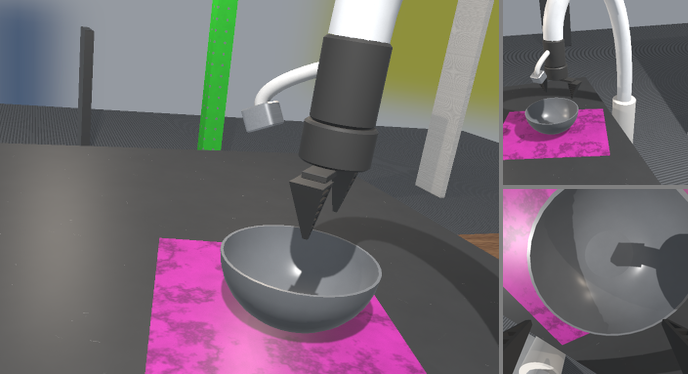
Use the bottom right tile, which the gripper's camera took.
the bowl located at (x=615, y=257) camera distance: 19.2 centimeters
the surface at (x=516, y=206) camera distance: 17.1 centimeters
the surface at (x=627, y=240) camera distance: 18.2 centimeters
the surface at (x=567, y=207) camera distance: 13.5 centimeters
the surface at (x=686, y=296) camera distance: 14.4 centimeters
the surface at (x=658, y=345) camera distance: 27.2 centimeters
